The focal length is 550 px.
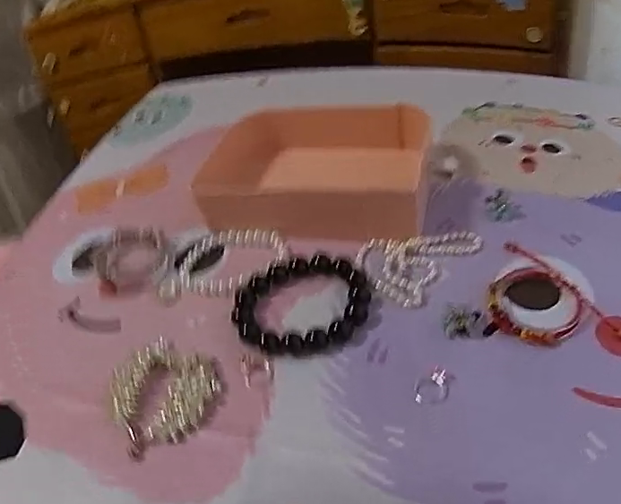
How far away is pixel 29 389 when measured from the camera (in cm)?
36.1

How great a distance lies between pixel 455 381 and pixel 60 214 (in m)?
0.433

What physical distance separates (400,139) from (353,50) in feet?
2.086

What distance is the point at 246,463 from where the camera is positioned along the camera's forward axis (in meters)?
0.284

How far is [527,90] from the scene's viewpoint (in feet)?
1.825

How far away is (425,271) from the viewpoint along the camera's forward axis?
0.367 meters

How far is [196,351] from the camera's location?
0.353 meters

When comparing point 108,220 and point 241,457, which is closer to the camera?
point 241,457

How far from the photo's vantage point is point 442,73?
0.610 m

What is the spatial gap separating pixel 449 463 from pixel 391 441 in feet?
0.111

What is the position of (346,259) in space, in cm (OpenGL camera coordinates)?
(2.4, -0.5, -37.4)

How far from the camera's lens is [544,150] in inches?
18.17

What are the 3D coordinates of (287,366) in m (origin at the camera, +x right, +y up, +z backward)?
(-0.015, -0.069, -0.329)

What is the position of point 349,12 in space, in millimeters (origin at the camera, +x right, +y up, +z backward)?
(60, 463, -982)

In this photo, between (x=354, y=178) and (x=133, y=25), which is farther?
(x=133, y=25)

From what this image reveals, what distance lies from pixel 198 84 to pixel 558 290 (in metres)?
0.543

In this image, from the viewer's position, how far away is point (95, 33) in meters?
1.129

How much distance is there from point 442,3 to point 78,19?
78.6 centimetres

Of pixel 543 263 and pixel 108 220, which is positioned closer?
pixel 543 263

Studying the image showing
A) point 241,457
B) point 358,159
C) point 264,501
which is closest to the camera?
point 264,501

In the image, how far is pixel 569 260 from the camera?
1.161ft

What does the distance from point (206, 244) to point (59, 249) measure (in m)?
0.167

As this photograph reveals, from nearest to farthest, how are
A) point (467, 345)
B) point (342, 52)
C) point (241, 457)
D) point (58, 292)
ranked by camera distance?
point (241, 457) → point (467, 345) → point (58, 292) → point (342, 52)
